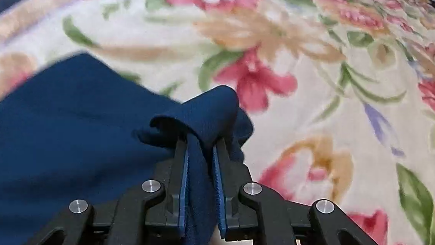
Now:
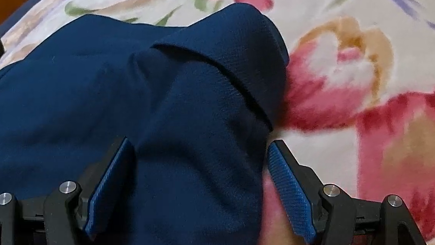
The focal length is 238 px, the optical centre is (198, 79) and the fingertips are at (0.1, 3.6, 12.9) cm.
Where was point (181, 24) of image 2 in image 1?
[180, 99]
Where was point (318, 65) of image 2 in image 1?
[292, 181]
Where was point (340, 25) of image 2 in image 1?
[318, 143]
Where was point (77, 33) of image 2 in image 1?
[78, 80]
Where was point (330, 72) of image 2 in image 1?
[299, 189]
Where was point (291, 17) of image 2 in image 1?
[281, 125]
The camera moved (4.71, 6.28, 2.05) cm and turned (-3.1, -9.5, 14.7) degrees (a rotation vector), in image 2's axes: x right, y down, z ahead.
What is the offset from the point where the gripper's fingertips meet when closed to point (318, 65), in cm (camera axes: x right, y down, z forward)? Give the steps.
Same point in image 1: (292, 181)
Lens distortion: too large to triangulate
Depth by eye ≈ 15.1 cm
Right of the camera ≈ 8.4 cm
Down from the camera ≈ -0.9 cm
From the fingertips = (right, down, depth) − fingertips = (8.4, -0.9, 15.1) − (0.1, 3.6, 12.9) = (8.3, -4.5, 2.2) cm
Would the fingertips close on that exact spot? no
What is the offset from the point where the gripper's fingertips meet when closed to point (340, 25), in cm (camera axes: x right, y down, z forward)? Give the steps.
Same point in image 1: (318, 143)
Lens distortion: too large to triangulate
Depth by eye ≈ 17.3 cm
Right of the camera ≈ 12.1 cm
Down from the camera ≈ -4.6 cm
From the fingertips = (right, down, depth) − fingertips = (12.1, -4.6, 17.3) − (0.1, 3.6, 12.9) = (12.0, -8.2, 4.4) cm
Would the fingertips close on that exact spot? no
